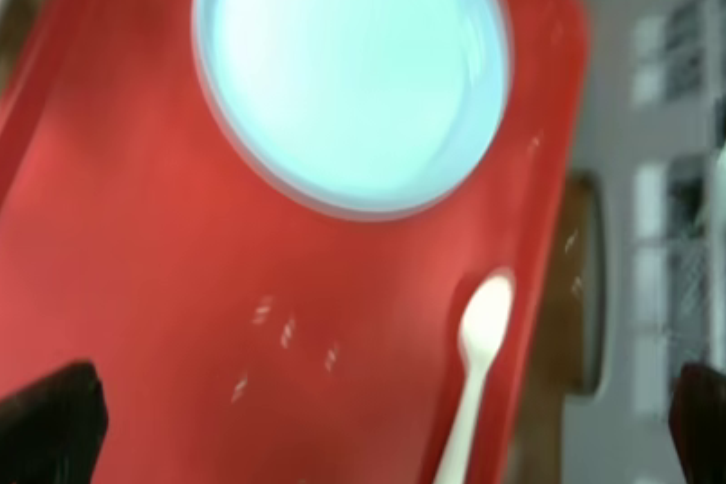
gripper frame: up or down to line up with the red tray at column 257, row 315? down
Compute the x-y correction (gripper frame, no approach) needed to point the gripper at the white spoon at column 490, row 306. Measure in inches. right 2.3, down 5.8
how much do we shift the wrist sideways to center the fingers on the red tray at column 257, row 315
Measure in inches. left 2.6
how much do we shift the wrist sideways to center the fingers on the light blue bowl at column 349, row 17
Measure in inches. left 1.0
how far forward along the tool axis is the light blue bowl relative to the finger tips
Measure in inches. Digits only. 10.4
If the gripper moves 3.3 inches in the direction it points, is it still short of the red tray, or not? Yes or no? yes
